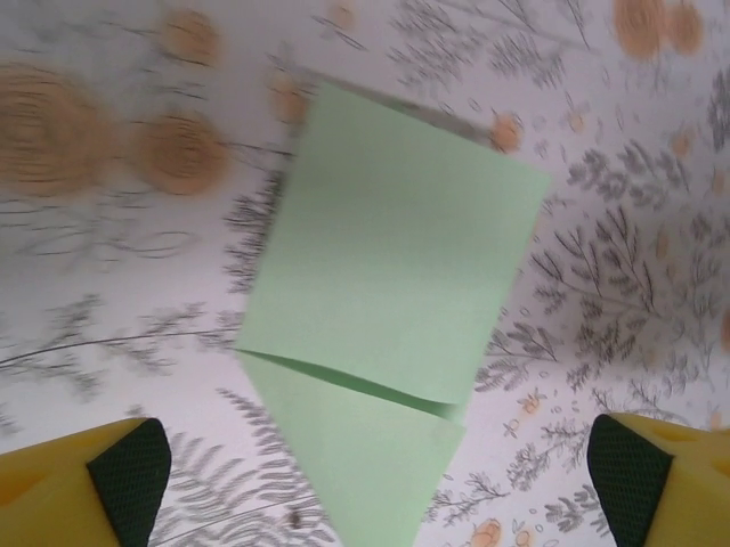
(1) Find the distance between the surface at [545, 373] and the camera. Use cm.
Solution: Around 23.1 cm.
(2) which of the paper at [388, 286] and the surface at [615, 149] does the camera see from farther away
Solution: The surface at [615, 149].
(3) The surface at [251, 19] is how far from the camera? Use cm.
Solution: Around 15.7 cm.
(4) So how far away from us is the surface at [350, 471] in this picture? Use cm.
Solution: Around 18.3 cm.
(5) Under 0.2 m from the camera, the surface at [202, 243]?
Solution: Yes.
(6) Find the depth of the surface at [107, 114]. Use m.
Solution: Around 0.141 m.
